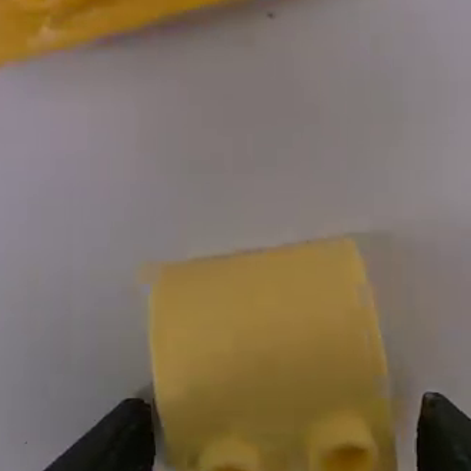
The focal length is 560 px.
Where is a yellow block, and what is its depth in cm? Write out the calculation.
Location: (271, 336)
Edge pixels: (162, 425), (390, 393)
Size in pixels = sqrt((390 - 162)**2 + (425 - 393)**2) = 230 px
True size ~ 3.2 cm
Distance = focal length * true size / size in pixels = 560 * 3.2 / 230 = 7.8 cm
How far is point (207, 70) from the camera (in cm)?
7.7
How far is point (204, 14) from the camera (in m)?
0.074
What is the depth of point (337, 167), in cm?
8.3
